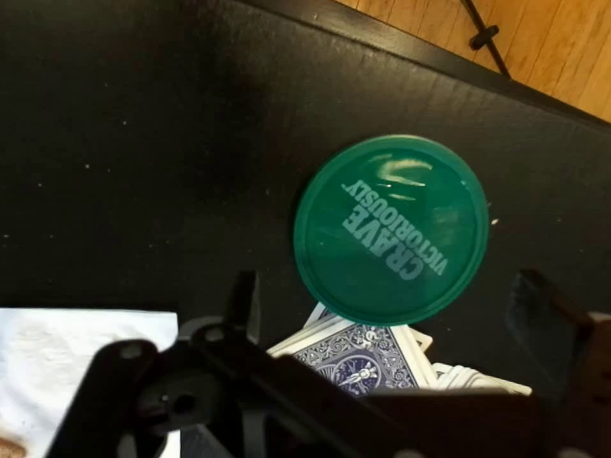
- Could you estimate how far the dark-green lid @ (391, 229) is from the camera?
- It's about 20.6 centimeters away.
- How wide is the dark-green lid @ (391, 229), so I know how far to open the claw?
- 8.8 centimeters or so.
